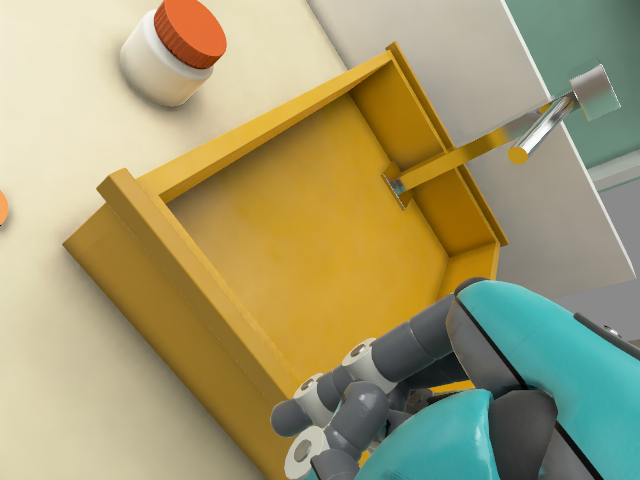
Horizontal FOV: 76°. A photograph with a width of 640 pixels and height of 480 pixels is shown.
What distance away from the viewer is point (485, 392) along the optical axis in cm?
5.7

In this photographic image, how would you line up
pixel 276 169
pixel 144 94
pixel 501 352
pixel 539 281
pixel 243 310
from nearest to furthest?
pixel 501 352 < pixel 243 310 < pixel 144 94 < pixel 276 169 < pixel 539 281

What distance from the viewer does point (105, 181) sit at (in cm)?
35.9

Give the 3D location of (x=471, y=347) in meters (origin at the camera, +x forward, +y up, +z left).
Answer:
(0.068, -0.018, -0.025)

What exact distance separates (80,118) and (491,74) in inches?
38.98

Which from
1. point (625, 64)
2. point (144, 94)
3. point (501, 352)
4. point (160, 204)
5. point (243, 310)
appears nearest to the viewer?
point (501, 352)

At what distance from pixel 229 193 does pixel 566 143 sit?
36.80 inches

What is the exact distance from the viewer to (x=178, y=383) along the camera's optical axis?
1.745ft

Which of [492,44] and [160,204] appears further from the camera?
[492,44]

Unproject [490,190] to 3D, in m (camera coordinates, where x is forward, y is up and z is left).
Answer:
(1.248, 0.151, -0.521)

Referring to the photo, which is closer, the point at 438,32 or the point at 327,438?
the point at 327,438

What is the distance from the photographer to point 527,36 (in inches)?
65.90

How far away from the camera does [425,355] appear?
0.089 m

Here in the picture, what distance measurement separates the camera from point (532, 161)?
1158 mm

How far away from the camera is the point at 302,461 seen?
0.080 meters

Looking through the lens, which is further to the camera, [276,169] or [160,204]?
[276,169]

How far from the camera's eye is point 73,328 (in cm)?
46.4

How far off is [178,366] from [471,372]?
1.689ft

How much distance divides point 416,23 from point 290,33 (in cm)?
34.4

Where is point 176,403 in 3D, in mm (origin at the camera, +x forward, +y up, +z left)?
(521, -209, 183)

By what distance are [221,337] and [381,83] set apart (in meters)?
0.904

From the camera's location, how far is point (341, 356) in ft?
2.470

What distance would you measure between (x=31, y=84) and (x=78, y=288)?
0.273 meters
